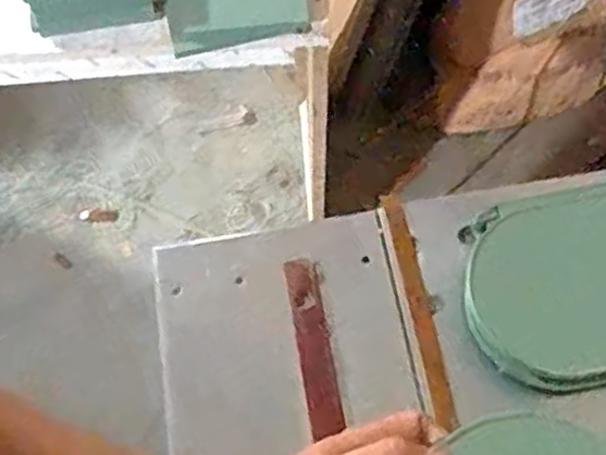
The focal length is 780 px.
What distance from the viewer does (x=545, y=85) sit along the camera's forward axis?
160.9 centimetres

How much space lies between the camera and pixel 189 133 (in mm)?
1750

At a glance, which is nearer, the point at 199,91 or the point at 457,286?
the point at 457,286

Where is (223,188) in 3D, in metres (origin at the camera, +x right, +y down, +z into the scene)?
(-0.178, -0.087, 1.728)

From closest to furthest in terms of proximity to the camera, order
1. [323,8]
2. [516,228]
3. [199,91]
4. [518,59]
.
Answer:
[516,228]
[323,8]
[518,59]
[199,91]

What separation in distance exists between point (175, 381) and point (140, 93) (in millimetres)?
1196

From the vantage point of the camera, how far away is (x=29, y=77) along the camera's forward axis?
1302 mm

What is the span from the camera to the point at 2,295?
1655mm

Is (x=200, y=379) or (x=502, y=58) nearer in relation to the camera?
(x=200, y=379)

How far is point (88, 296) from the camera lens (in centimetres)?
167.4

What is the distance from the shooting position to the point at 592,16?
4.877 feet

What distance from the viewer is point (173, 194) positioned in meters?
1.724

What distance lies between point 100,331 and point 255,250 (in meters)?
1.040

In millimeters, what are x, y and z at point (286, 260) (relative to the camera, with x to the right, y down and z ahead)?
(-16, 31, 733)

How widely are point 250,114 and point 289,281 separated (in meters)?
1.069

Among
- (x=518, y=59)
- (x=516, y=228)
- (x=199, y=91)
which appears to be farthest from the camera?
(x=199, y=91)

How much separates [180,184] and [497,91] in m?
0.716

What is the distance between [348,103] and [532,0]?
431 mm

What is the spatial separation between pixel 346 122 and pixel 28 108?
73.2cm

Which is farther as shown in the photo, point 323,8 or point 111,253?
point 111,253

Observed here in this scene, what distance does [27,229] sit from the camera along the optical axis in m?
1.682

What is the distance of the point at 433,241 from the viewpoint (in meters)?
0.722

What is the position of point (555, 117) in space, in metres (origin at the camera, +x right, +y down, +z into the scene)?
(0.585, -0.257, 1.805)
